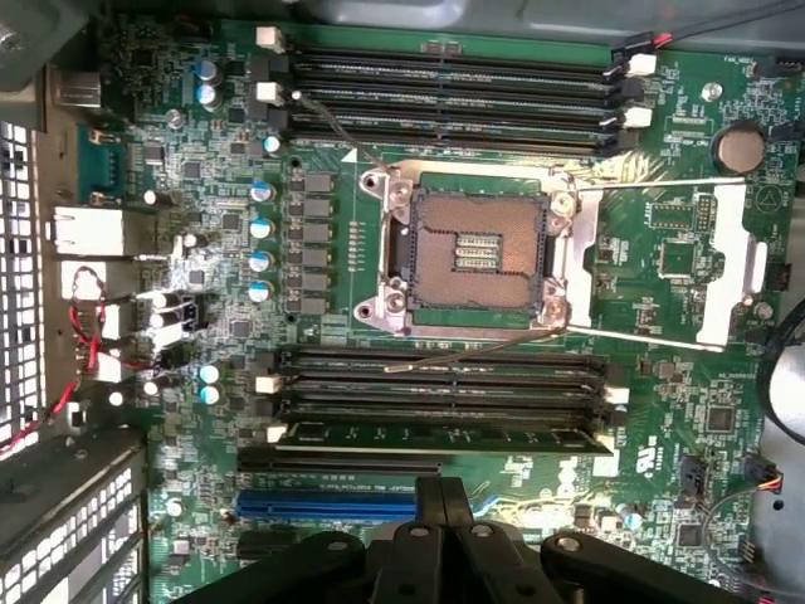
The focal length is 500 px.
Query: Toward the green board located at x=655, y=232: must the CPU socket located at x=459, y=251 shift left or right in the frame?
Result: right
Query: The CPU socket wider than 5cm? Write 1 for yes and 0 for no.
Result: 1
